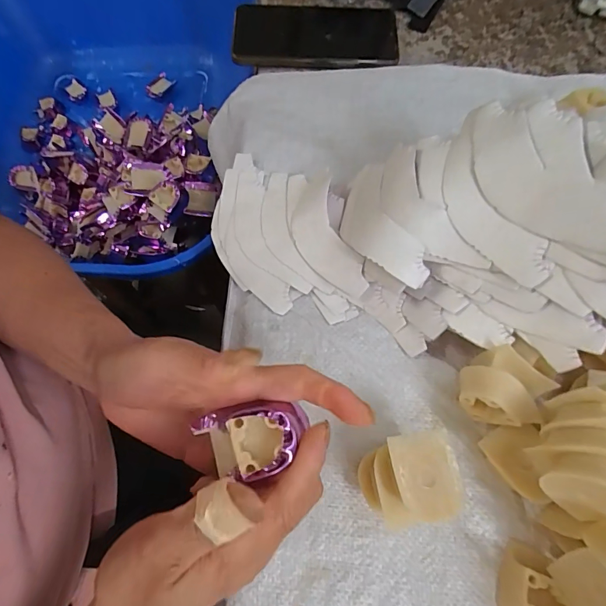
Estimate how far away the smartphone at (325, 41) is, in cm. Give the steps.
Edge pixels: (233, 36), (398, 41)
True size parallel to the image plane ≈ 16.4 cm
Size in the image = sqrt((398 - 233)^2 + (41 - 36)^2) = 165 px
Focal length ≈ 400 px
Depth = focal length * true size / size in the image = 400 * 16.4 / 165 = 39.8 cm
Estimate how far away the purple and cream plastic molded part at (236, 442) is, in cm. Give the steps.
Edge pixels: (192, 427), (309, 427)
True size parallel to the image plane ≈ 5.6 cm
Size in the image = 309 - 192 = 117 px
Depth = focal length * true size / size in the image = 400 * 5.6 / 117 = 19.1 cm
